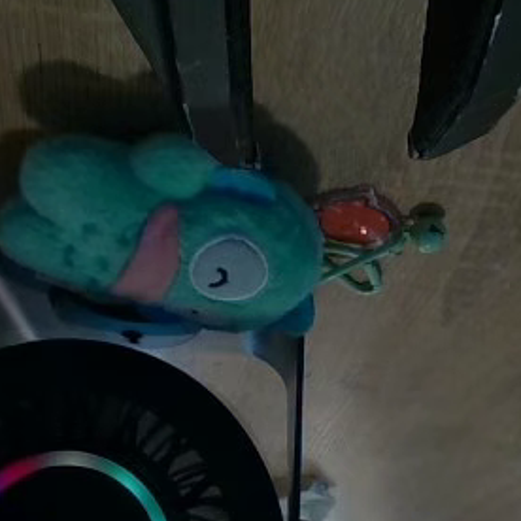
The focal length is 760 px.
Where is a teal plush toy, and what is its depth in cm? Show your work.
Location: (151, 225)
Opposite edges: (21, 187), (319, 263)
Span in the image = √((319 − 21)² + (263 − 187)²) = 308 px
True span ≈ 9.3 cm
Distance = focal length × true span ÷ span in the image = 760 × 9.3 ÷ 308 = 22.9 cm
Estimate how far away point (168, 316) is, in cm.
26.1
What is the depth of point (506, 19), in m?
0.076
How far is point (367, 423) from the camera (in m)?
0.471
